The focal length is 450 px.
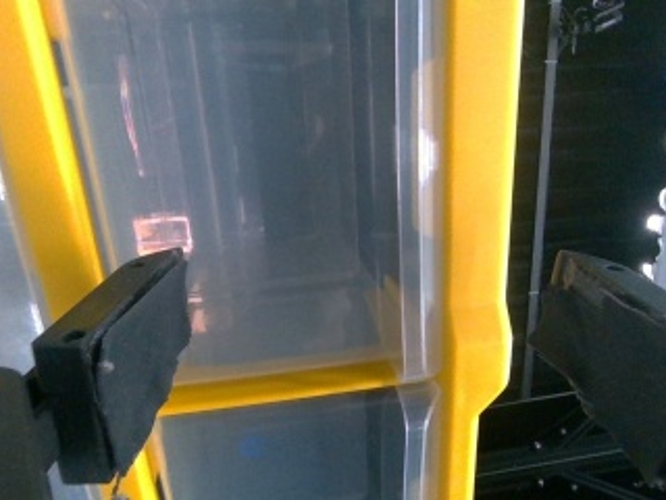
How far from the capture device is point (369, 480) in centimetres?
13.9

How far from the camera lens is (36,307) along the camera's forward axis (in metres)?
0.100

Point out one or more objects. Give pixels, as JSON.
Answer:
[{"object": "clear drawer", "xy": [296, 188]}]

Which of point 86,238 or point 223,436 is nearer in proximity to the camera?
point 86,238

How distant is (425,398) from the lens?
123mm

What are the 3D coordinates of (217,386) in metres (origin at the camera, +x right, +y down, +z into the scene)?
(-0.031, 0.037, 0.122)

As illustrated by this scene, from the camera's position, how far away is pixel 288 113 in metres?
0.114

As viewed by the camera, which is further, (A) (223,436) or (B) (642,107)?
(B) (642,107)

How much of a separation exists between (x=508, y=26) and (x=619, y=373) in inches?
2.85

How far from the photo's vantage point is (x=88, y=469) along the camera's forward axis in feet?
0.208

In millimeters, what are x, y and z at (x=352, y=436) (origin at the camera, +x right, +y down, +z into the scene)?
(6, 55, 134)

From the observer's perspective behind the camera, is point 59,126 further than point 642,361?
Yes

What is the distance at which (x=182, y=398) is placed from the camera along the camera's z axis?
11.4cm

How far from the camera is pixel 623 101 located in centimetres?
223.2

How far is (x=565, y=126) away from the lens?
2200mm

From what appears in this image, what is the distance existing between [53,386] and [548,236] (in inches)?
101.18

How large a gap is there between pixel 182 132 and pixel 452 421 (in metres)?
0.103

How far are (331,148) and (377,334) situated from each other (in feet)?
0.174
